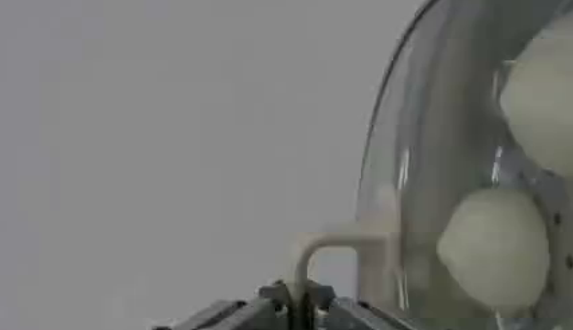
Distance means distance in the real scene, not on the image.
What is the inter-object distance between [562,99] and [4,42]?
19.00 inches

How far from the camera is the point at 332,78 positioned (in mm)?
461

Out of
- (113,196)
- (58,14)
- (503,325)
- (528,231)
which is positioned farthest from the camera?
(113,196)

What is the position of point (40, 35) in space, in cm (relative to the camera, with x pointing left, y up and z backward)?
(24.8, 13.1, -44.2)

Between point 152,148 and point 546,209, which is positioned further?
point 152,148

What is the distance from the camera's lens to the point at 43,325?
1.652 ft

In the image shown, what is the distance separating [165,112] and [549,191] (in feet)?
1.17

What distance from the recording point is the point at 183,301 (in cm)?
49.7

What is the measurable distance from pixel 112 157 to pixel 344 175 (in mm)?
252

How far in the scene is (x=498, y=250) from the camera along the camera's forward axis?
10.43 inches

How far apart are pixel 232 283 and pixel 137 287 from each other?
0.11 metres

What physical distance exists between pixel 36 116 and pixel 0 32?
0.289 feet

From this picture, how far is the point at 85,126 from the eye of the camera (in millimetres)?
462

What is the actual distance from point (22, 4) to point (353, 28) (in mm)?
332

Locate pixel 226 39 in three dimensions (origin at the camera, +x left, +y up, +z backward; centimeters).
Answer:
(6.2, 12.7, -45.3)

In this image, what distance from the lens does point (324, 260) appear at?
1.703ft

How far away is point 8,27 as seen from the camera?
0.44 metres

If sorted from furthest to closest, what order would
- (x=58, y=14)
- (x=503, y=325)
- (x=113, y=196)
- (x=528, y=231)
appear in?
1. (x=113, y=196)
2. (x=58, y=14)
3. (x=503, y=325)
4. (x=528, y=231)

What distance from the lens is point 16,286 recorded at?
0.48 meters

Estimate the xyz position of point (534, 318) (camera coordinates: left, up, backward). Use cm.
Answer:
(-15.1, -9.4, -27.0)

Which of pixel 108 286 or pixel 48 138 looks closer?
pixel 48 138

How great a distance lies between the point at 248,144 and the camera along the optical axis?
0.48 m

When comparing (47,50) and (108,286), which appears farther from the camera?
(108,286)
